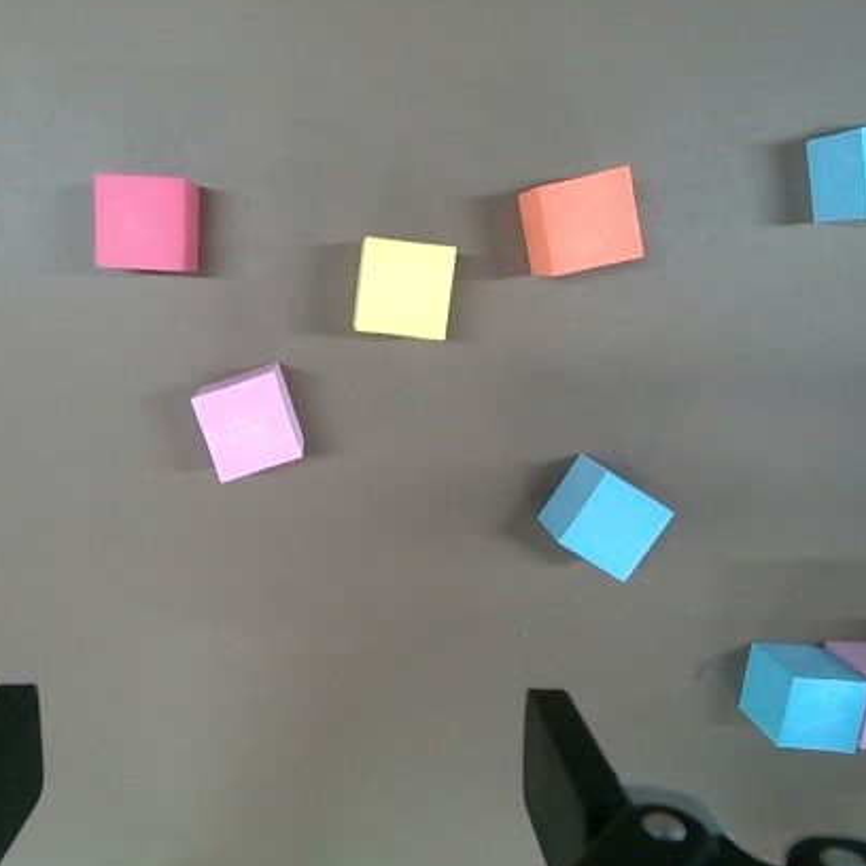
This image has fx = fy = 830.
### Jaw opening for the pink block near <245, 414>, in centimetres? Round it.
6 centimetres

